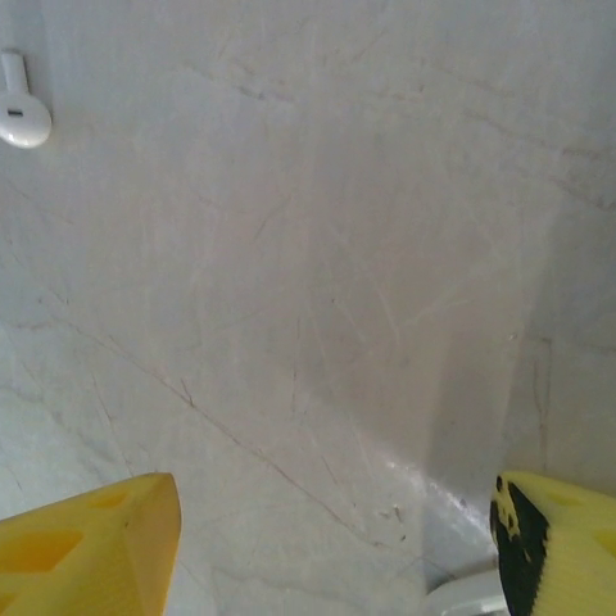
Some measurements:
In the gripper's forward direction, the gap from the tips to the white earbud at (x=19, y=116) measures 8.8 cm.
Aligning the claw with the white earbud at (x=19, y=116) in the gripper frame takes 9.1 cm left and 5.9 cm up.
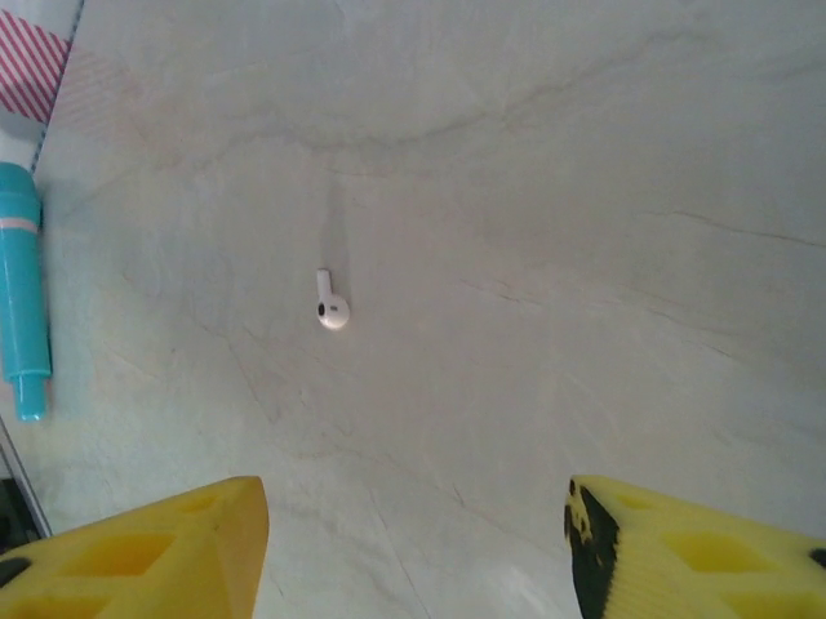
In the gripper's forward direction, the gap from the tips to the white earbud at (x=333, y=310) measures 13.7 cm.
